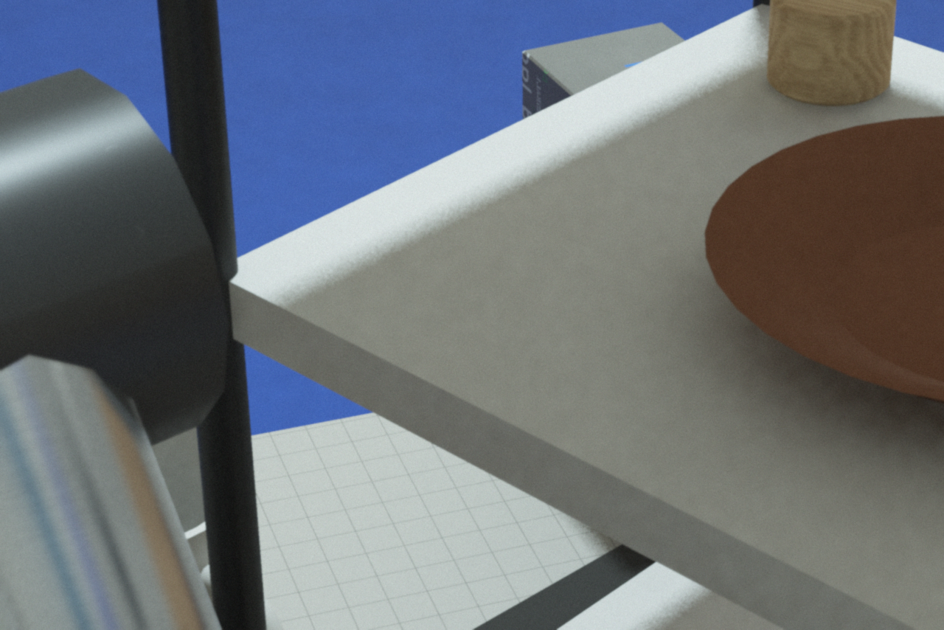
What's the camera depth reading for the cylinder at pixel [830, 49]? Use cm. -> 70.2 cm
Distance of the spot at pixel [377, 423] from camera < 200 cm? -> Yes
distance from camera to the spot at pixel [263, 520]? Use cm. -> 90.9 cm
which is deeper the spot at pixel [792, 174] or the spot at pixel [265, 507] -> The spot at pixel [265, 507]
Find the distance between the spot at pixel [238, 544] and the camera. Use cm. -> 67.2 cm
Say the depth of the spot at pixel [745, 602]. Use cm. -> 53.6 cm
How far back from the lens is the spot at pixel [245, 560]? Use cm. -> 67.6 cm
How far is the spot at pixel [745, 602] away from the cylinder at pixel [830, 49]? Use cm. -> 22.0 cm
